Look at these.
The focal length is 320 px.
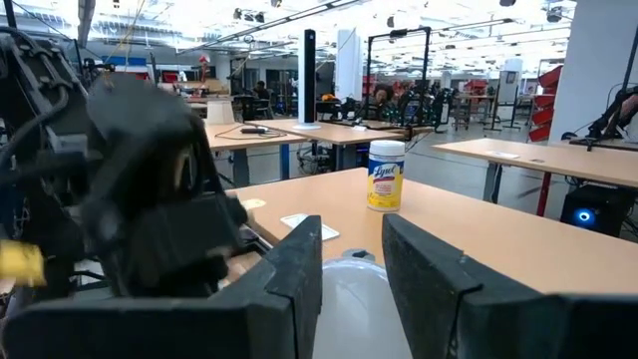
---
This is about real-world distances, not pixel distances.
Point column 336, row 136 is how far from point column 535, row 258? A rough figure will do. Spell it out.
one hundred ninety-six centimetres

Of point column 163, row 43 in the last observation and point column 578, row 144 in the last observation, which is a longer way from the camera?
point column 163, row 43 in the last observation

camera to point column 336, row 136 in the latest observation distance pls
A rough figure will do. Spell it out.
two hundred fifty-five centimetres

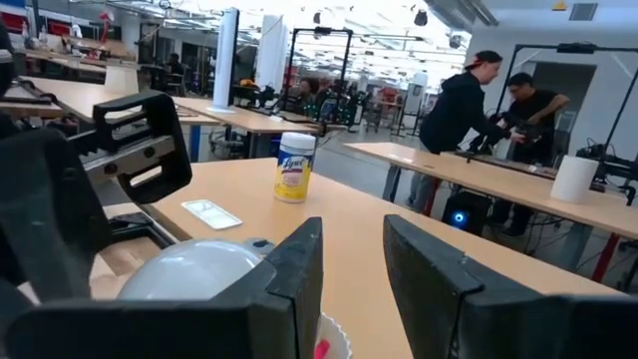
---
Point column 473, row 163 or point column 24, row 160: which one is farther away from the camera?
point column 473, row 163

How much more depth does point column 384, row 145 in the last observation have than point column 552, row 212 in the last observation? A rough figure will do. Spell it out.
one hundred fifteen centimetres

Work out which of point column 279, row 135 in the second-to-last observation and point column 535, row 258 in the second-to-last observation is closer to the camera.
point column 535, row 258 in the second-to-last observation

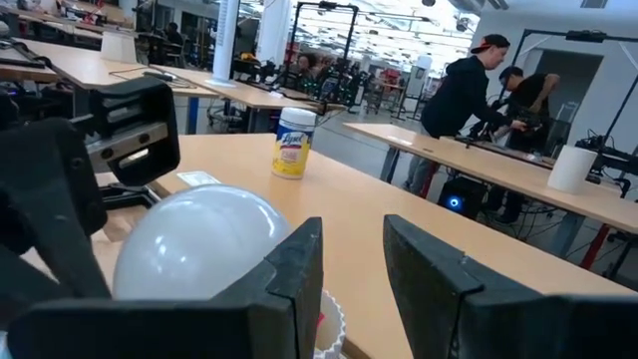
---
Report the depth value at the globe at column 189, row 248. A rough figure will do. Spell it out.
eleven centimetres

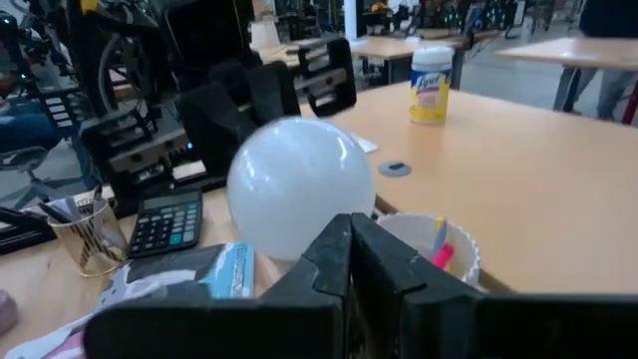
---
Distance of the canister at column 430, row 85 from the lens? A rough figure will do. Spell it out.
ninety centimetres

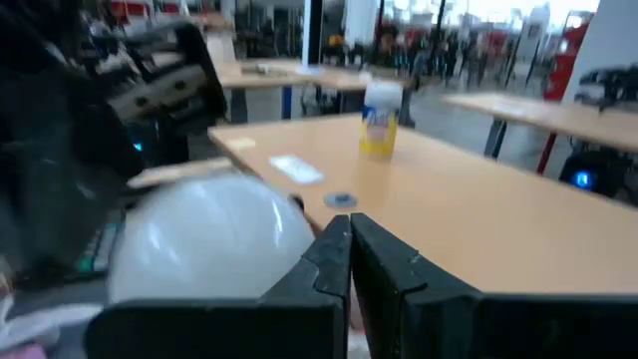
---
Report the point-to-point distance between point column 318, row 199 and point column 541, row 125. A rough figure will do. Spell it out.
one hundred fifty-nine centimetres

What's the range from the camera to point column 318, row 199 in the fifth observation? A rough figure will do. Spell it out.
seventy-one centimetres

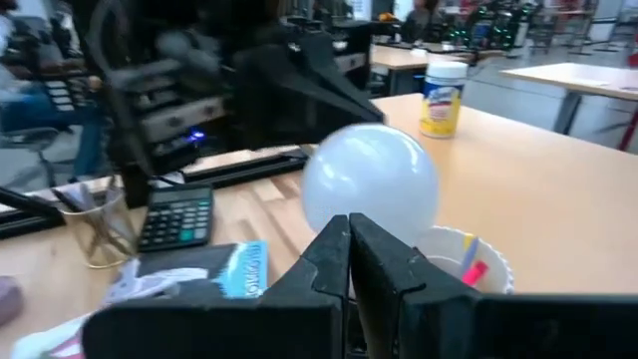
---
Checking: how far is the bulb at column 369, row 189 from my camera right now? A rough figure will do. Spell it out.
twelve centimetres

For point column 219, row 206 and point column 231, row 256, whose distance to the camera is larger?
point column 219, row 206

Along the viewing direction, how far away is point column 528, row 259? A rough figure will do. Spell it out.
forty-nine centimetres

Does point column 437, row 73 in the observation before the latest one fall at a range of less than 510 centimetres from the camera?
yes

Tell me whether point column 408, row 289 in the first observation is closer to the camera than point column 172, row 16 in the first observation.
yes

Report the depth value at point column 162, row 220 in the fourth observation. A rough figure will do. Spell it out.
fifty-eight centimetres

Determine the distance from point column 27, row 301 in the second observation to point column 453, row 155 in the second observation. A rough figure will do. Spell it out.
two hundred ninety-one centimetres

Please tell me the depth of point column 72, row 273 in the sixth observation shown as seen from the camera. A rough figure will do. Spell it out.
forty-eight centimetres

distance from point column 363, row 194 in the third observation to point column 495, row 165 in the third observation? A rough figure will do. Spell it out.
one hundred forty-five centimetres

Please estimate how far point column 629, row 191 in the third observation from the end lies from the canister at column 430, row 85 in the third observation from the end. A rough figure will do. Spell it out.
forty-nine centimetres

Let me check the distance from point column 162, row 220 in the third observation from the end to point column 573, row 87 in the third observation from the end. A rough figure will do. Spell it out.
two hundred twenty-five centimetres

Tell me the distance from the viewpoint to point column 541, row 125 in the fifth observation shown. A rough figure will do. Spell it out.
one hundred seventy-one centimetres

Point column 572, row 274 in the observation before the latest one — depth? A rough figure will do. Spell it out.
fifty-three centimetres

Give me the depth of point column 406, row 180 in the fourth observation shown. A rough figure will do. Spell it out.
sixty-eight centimetres

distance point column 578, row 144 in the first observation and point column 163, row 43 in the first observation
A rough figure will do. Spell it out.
four hundred ninety-six centimetres

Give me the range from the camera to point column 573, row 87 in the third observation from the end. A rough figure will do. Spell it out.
one hundred eighty-five centimetres

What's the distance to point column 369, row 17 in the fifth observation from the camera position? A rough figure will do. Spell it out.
three hundred sixty-seven centimetres

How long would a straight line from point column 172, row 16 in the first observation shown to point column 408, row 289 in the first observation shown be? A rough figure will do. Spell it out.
five hundred forty-three centimetres

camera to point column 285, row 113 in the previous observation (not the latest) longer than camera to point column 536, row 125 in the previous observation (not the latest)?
yes

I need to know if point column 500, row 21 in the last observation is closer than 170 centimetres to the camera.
no

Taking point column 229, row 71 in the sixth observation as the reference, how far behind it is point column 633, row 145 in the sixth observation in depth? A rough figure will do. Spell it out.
one hundred ninety-nine centimetres

